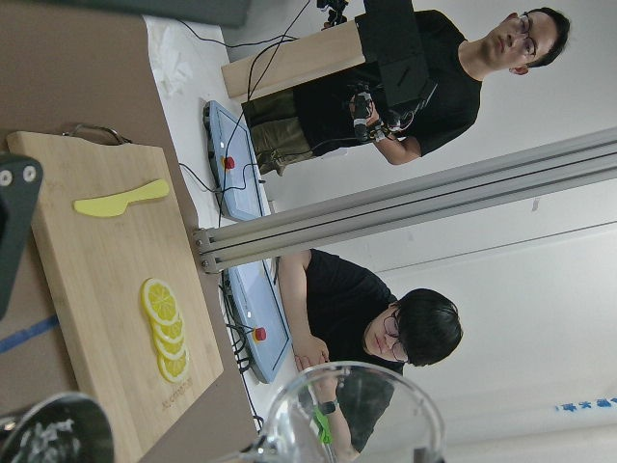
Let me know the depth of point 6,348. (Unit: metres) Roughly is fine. 0.35 m
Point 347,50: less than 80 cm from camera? no
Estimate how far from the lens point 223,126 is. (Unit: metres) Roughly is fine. 1.10 m
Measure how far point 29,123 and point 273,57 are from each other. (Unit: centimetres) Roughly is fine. 90 cm
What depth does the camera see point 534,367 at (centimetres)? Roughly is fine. 251 cm
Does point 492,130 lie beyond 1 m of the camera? yes
